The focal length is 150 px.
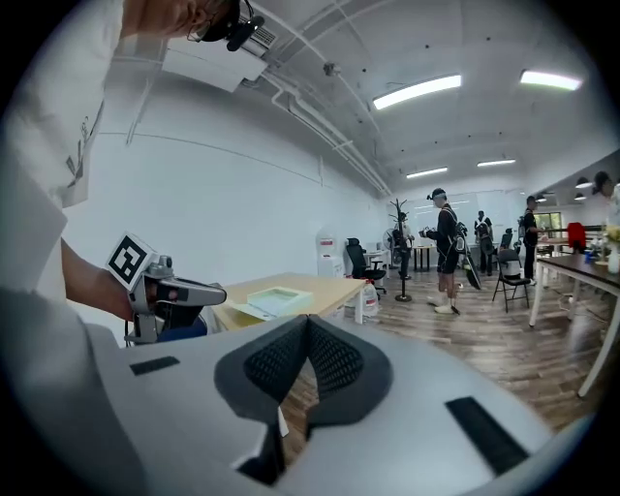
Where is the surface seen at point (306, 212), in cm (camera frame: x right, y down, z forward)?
(-8.1, -46.6, 216.7)

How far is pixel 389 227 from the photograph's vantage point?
512.7 cm

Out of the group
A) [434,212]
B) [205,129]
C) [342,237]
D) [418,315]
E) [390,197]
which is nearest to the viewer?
[205,129]

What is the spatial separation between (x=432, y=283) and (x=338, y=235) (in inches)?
94.87

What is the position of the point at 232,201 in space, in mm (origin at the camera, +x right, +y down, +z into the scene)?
(-803, -428, 1335)

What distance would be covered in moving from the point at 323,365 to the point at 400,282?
3.809 metres

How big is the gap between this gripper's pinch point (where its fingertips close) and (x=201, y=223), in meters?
1.414

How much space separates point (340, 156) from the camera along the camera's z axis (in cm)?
324.4

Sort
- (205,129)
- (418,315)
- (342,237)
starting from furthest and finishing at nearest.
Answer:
1. (342,237)
2. (418,315)
3. (205,129)

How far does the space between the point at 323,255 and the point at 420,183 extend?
181.17 inches

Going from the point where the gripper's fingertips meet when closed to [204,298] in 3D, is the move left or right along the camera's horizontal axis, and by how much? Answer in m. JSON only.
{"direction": "left", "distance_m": 0.167}

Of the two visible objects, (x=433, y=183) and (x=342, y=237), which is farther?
(x=433, y=183)

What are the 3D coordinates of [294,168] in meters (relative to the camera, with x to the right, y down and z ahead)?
(-0.255, -1.133, 2.046)

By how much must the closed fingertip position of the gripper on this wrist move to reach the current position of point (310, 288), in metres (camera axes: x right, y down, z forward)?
(-0.004, 0.284, 0.972)

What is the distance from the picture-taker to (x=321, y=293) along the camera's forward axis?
959 mm

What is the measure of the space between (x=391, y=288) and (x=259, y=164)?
10.769ft

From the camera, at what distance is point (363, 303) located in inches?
74.62

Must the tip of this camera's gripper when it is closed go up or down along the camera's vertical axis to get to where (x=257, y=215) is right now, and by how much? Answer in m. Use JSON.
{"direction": "up", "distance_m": 0.364}

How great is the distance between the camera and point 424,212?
4050mm

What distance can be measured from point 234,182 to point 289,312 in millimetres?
1384

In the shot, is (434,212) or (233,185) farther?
(434,212)

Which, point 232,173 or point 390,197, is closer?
point 232,173

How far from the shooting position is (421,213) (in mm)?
4129

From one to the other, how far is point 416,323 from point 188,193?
283.6 centimetres

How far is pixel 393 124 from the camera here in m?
2.618

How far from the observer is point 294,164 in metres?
2.052

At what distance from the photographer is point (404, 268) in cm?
227.5
